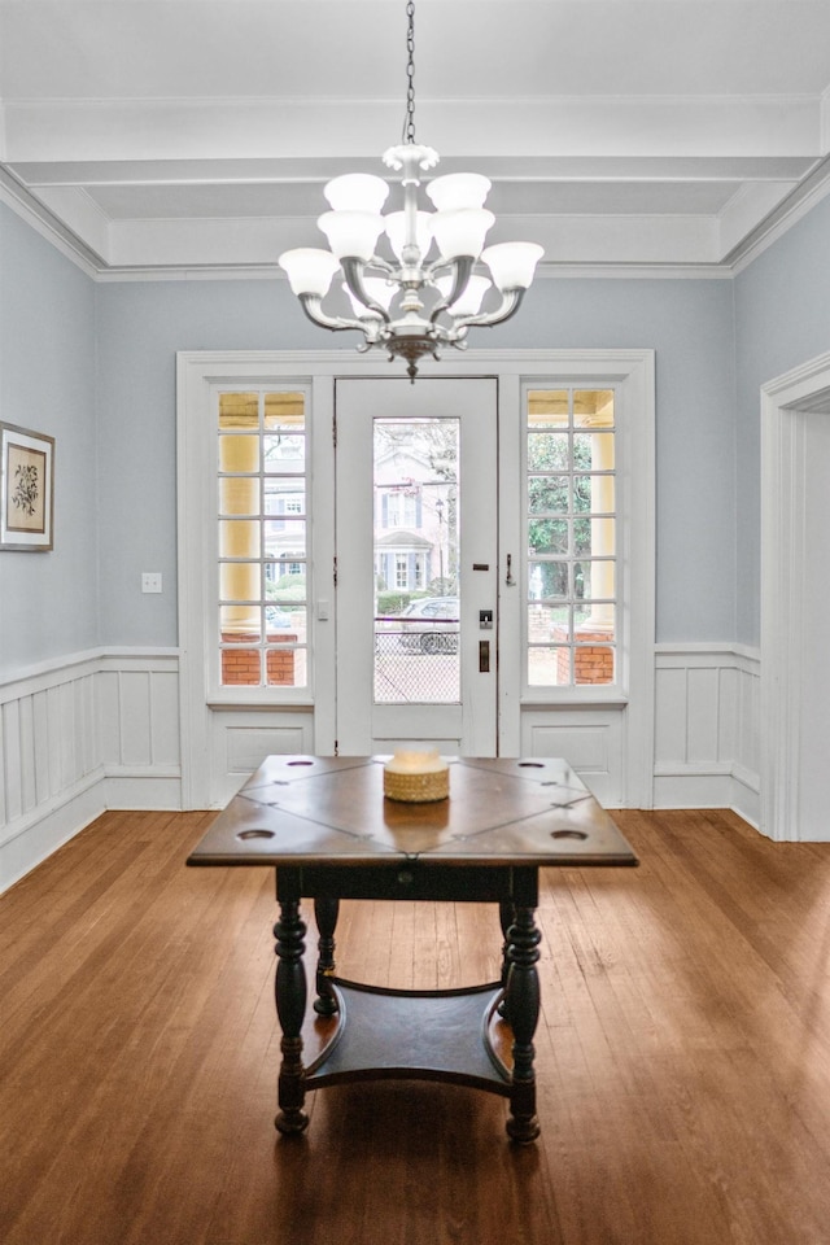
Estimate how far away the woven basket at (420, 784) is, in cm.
219.5
